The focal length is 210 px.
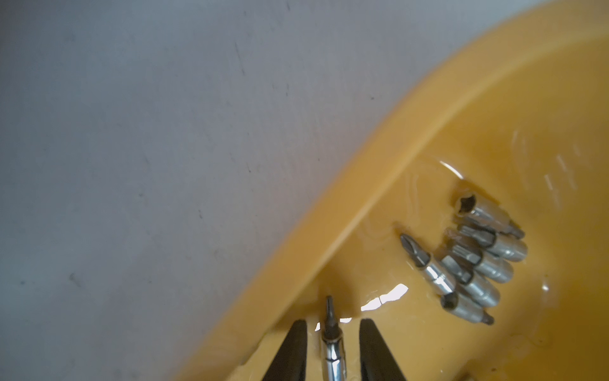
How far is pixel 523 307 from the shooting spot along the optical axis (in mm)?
120

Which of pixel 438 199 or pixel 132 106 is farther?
pixel 438 199

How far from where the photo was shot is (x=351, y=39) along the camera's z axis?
0.294ft

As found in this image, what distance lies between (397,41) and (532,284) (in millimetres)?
139

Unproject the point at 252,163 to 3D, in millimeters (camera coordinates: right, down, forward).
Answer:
(-27, -14, 93)

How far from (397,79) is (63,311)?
6.87 inches

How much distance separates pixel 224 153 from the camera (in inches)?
3.56

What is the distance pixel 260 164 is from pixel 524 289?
15.5 cm

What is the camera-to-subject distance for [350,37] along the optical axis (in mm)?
89

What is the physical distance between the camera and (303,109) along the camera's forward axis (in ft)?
0.300

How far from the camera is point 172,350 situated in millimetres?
101

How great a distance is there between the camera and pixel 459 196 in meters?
0.104

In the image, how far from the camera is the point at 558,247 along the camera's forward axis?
0.348 feet

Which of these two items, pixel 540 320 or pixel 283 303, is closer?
pixel 283 303

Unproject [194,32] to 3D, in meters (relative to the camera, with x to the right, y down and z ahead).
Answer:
(-0.046, -0.060, 0.082)

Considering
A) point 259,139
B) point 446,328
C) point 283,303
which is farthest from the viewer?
point 446,328

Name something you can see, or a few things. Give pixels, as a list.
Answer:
- storage box (345, 204)

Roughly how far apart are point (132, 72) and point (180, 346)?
11.3 cm
